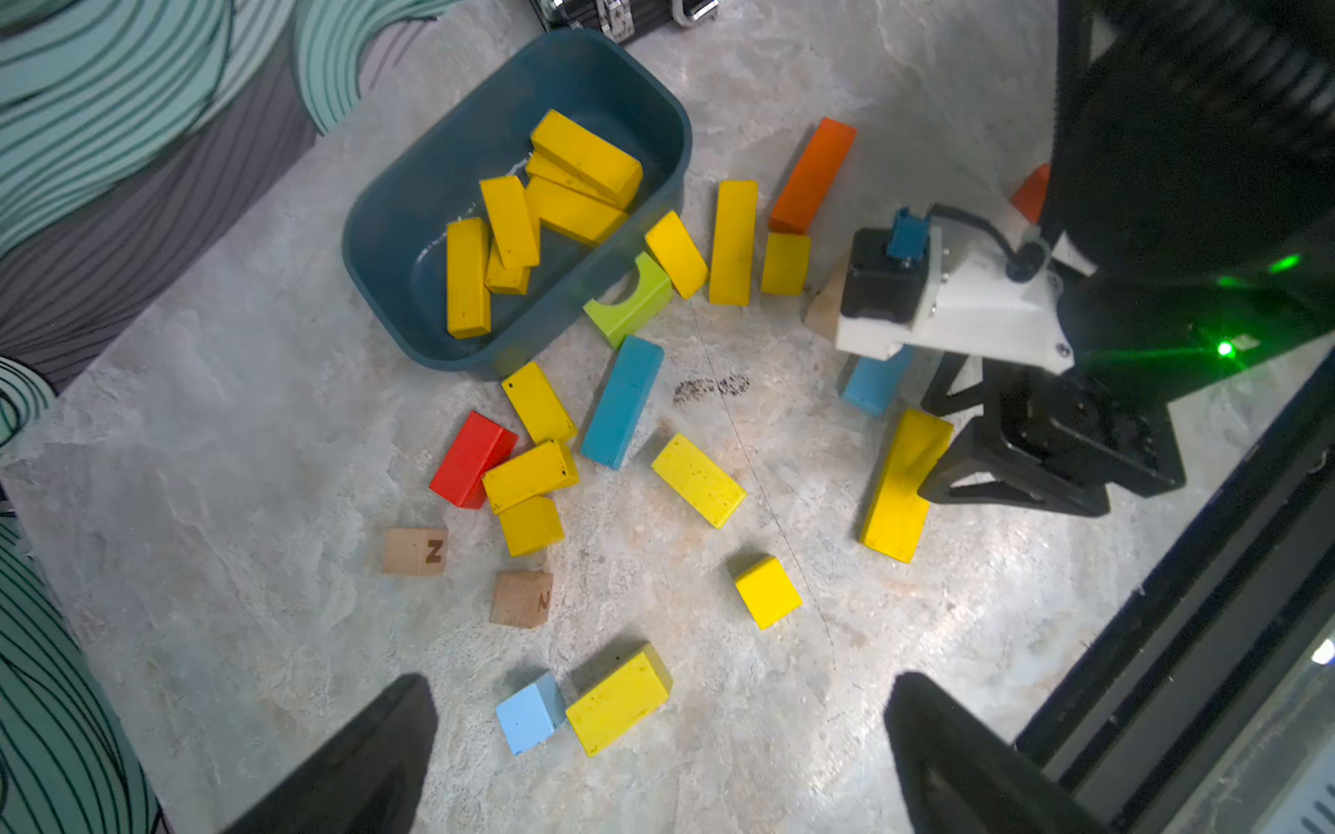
If tape were laid horizontally from the left edge of the picture, which would it reach using less tape, the orange bar or the red block seen at (470, 458)? Answer: The red block
If you nudge a selection box from the light blue cube seen at (532, 711) to the orange bar on this image using arrow keys, do you press left or right? Answer: Right
If the image were flipped top to bottom before planning, on which side, right or left, would the dark teal bin seen at (375, 238) appear? Answer: Left
